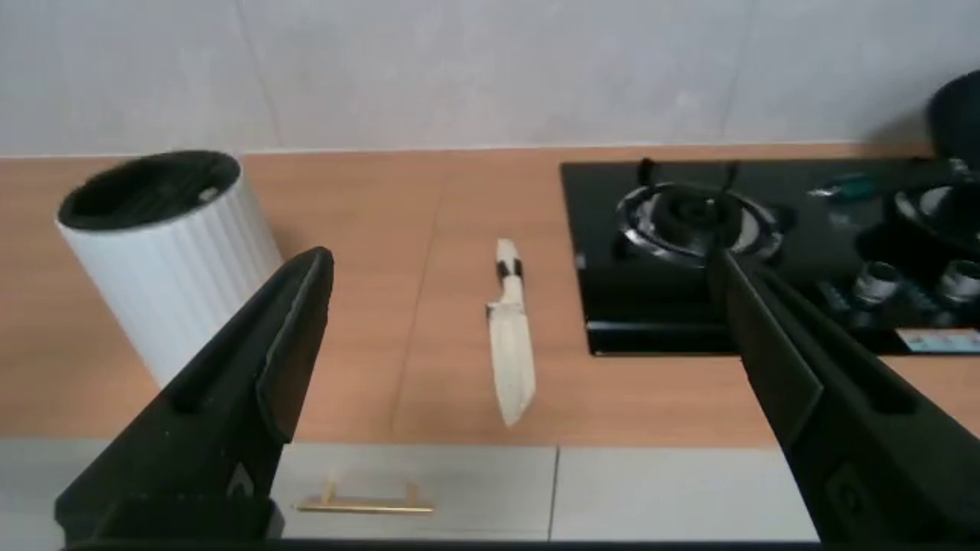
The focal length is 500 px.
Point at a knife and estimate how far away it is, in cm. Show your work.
Position in the image: (510, 352)
Edge pixels: (489, 334), (529, 330)
Apparent span = sqrt((529 - 489)**2 + (334 - 330)**2) = 40 px
True span ~ 4.2 cm
Distance = focal length * true span / apparent span = 500 * 4.2 / 40 = 52.5 cm
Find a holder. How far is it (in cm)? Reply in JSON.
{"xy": [176, 253], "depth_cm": 38.6}
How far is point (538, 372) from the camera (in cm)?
50.6
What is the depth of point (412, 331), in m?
0.555
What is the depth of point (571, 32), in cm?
77.4
